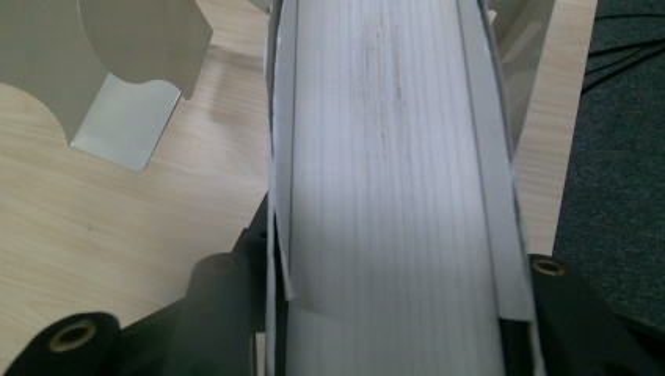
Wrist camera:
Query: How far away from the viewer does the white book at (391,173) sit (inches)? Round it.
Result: The depth is 3 in.
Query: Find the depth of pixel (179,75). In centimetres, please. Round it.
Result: 29 cm, roughly.
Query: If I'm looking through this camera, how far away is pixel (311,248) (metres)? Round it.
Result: It's 0.07 m away.
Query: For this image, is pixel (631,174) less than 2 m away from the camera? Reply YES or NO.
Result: YES.
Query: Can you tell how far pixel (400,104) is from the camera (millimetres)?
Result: I'd say 78 mm.
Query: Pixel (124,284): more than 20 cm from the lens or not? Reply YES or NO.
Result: YES.
